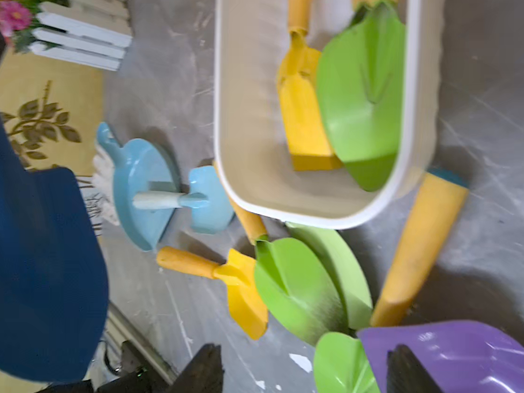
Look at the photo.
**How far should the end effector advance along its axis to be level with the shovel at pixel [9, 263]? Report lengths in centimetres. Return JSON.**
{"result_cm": 4.3}

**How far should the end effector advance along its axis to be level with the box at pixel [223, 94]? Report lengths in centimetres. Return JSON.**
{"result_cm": 19.1}

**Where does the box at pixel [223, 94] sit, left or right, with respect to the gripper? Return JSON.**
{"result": "left"}

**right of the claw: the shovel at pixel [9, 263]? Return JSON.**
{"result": false}

